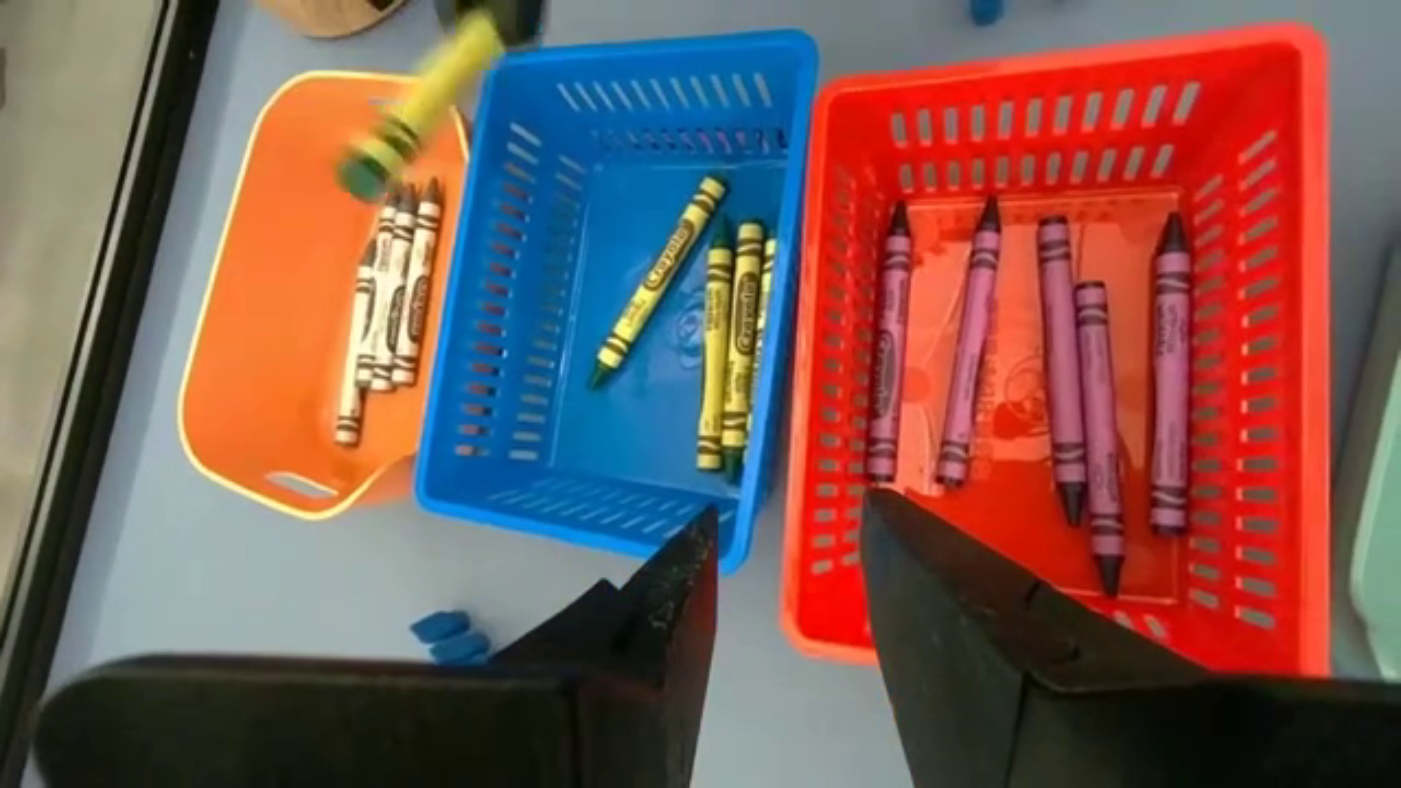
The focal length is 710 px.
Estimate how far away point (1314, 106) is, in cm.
15.0
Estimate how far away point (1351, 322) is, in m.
0.190
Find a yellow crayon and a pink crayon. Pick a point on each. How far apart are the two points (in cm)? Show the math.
Yellow crayon: pixel (708, 195), depth ~ 25.4 cm
Pink crayon: pixel (1170, 261), depth ~ 19.8 cm
Difference across the image ~ 13.5 cm
Depth difference = 25.4 - 19.8 = 5.6 cm
Distance = sqrt(difference across the image**2 + depth difference**2) = sqrt(13.5**2 + 5.6**2) = 14.6 cm
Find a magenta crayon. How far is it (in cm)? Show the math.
Position in the image: (979, 287)
Edges: (949, 487), (995, 197)
Apparent span = sqrt((995 - 949)**2 + (487 - 197)**2) = 294 px
Actual span ~ 9.1 cm
Depth = focal length * actual span / apparent span = 710 * 9.1 / 294 = 22.0 cm
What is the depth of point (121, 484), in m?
0.365
